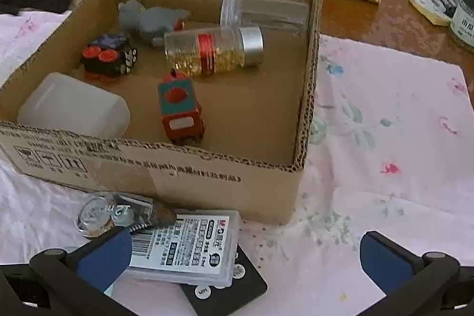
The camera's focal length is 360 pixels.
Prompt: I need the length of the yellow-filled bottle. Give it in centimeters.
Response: ~9.1 centimeters

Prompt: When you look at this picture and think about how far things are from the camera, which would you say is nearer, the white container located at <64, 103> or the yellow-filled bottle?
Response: The white container

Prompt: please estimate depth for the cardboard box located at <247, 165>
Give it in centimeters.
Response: ~20.4 centimeters

